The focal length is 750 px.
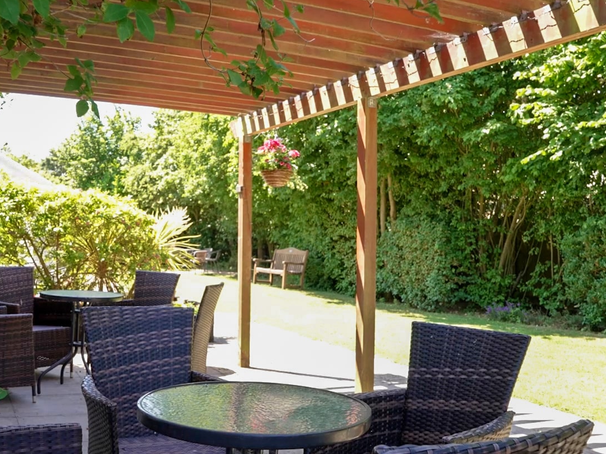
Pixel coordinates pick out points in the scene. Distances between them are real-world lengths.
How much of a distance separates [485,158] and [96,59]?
7.63 meters

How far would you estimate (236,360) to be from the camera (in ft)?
23.3

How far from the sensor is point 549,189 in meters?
10.3

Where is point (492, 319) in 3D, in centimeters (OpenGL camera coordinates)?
(266, -131, -1088)

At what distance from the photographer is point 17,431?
1.97 metres

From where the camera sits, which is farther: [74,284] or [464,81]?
[464,81]

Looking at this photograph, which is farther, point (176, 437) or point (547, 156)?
point (547, 156)

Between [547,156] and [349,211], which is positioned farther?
[349,211]

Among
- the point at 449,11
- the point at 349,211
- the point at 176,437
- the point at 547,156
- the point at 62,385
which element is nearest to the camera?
the point at 176,437

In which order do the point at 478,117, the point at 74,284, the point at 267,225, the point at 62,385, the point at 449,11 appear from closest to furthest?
1. the point at 449,11
2. the point at 62,385
3. the point at 74,284
4. the point at 478,117
5. the point at 267,225

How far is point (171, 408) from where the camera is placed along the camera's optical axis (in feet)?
7.54

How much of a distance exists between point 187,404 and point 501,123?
9.44 meters

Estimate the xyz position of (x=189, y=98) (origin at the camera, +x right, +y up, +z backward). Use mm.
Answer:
(-991, 1115, -6451)

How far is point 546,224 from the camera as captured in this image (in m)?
10.7

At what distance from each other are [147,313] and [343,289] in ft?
38.5

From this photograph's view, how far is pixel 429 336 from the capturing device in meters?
3.15

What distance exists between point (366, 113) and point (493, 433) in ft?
10.4

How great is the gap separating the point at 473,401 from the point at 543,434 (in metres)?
1.56

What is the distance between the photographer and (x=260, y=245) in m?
18.8

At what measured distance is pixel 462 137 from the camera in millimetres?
11504

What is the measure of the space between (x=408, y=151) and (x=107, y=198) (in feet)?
20.0

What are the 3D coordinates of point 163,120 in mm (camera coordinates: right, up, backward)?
(-5125, 3915, -27149)

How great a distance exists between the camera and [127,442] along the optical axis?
115 inches
